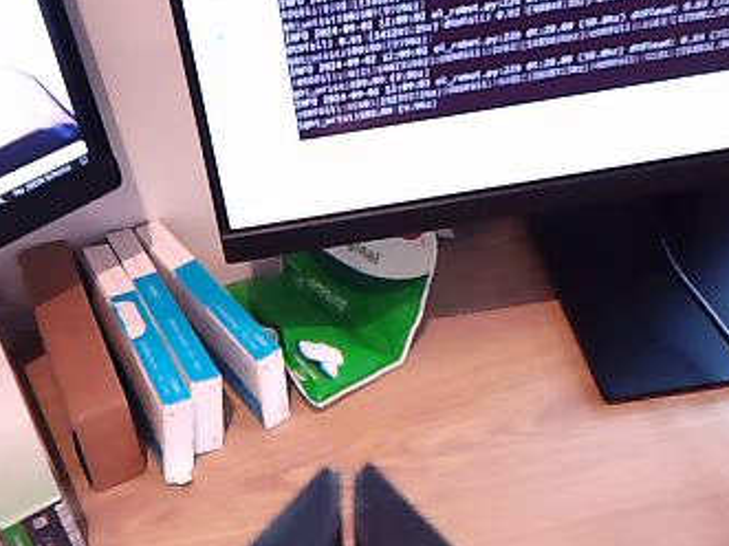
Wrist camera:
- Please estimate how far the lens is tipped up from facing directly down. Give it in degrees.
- 49 deg
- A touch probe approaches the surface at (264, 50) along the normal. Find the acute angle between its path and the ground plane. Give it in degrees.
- 6 deg
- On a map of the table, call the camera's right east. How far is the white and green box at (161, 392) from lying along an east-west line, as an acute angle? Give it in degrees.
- 64 deg
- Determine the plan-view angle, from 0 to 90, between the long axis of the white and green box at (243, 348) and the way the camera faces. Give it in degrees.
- 31 deg
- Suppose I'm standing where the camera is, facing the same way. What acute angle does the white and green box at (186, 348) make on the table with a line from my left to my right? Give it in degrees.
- 65 deg
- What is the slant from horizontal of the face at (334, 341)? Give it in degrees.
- 13 deg
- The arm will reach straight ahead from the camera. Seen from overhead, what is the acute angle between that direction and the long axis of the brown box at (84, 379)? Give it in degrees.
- 20 deg
